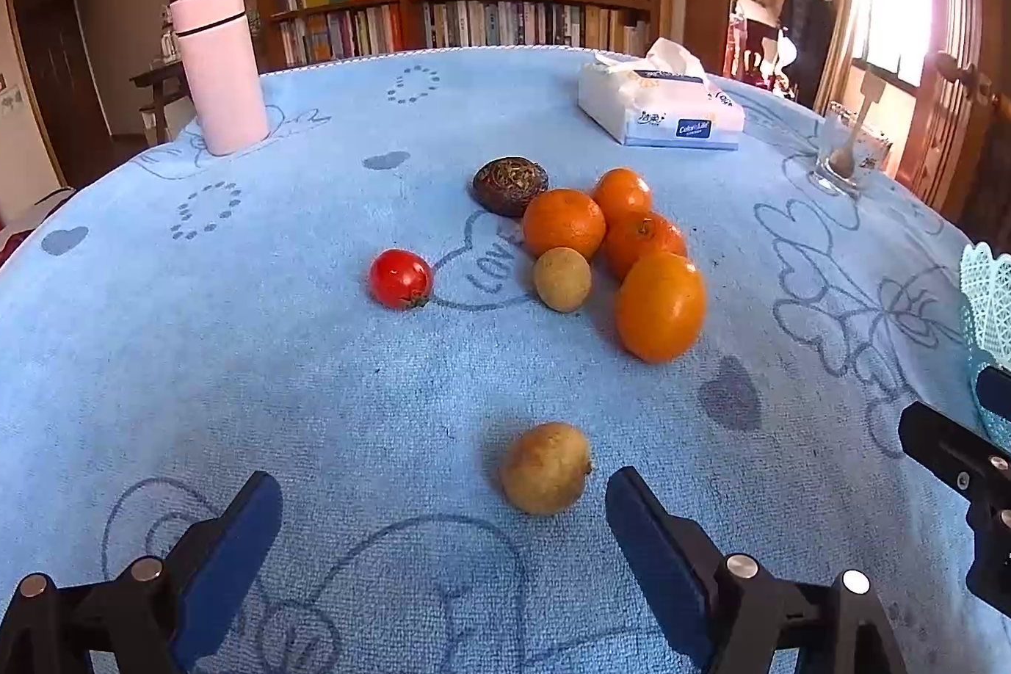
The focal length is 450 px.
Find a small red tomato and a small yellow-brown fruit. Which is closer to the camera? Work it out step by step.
Small red tomato: at (401, 277), depth ≈ 18.3 cm
Small yellow-brown fruit: at (548, 463), depth ≈ 12.0 cm
Depths: 12.0 < 18.3
Closer: small yellow-brown fruit
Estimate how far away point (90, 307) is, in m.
0.19
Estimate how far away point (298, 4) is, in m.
1.43
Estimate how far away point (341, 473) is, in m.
0.14
